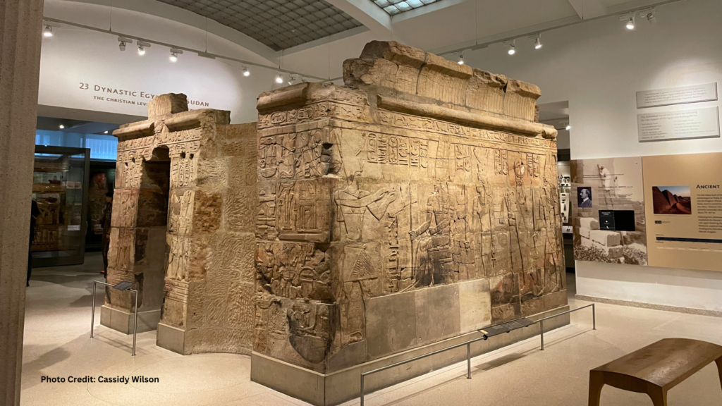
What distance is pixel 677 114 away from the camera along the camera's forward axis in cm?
704

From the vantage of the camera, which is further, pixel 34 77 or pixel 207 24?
pixel 207 24

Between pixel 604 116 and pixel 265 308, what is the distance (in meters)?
6.55

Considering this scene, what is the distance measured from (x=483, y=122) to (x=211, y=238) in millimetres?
3370

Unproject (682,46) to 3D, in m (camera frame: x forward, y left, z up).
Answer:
(6.98, -4.87, 2.36)

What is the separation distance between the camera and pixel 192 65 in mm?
9734

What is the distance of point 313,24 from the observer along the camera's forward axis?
1037cm

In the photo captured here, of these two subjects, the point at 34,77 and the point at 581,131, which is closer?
the point at 34,77

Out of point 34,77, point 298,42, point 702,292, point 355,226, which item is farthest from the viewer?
point 298,42

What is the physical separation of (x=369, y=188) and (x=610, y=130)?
554cm

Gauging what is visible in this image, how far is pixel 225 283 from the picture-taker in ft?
17.3

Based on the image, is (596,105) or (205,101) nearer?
(596,105)

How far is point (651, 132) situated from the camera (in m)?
7.28

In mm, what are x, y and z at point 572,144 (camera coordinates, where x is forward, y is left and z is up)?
(8148, -3733, 1041)

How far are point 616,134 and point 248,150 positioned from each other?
6028 millimetres

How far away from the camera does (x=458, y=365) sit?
15.4ft

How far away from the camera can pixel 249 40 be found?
36.9ft

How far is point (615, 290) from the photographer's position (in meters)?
7.70

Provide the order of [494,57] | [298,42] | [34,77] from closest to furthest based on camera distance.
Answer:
[34,77] < [494,57] < [298,42]

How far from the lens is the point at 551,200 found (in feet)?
20.9

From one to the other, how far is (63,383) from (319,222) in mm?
2850

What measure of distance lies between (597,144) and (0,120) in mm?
8292

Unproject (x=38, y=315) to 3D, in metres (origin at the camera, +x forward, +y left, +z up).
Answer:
(6.83, 4.78, -1.67)
